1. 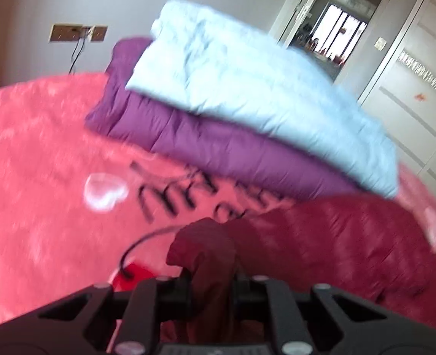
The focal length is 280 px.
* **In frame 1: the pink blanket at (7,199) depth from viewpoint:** 20.2 centimeters
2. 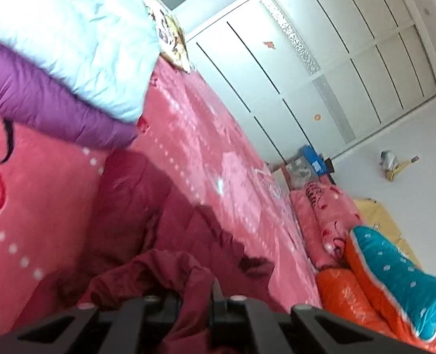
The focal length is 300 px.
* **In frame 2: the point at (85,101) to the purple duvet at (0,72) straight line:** 10.4 centimeters
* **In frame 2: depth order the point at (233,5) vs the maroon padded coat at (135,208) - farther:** The point at (233,5)
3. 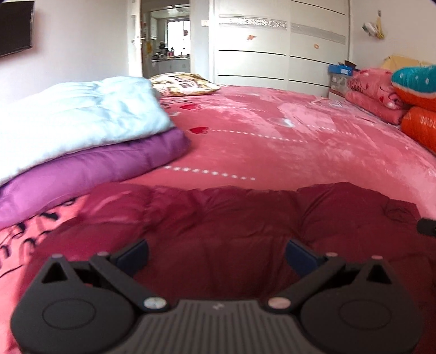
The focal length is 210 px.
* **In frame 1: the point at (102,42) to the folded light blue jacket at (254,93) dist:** 139.7 centimeters
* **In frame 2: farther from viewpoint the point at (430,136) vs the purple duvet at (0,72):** The point at (430,136)
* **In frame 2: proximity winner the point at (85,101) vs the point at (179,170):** The point at (85,101)
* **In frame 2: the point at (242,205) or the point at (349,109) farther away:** The point at (349,109)
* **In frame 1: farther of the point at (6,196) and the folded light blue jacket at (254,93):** The folded light blue jacket at (254,93)
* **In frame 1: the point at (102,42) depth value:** 135.4 centimeters
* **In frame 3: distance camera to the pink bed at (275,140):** 46.9 centimeters
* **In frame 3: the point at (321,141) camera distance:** 48.7 centimeters
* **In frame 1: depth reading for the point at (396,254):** 28.0 centimeters
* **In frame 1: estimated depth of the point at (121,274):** 20.4 centimeters
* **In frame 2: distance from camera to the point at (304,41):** 215.8 centimeters
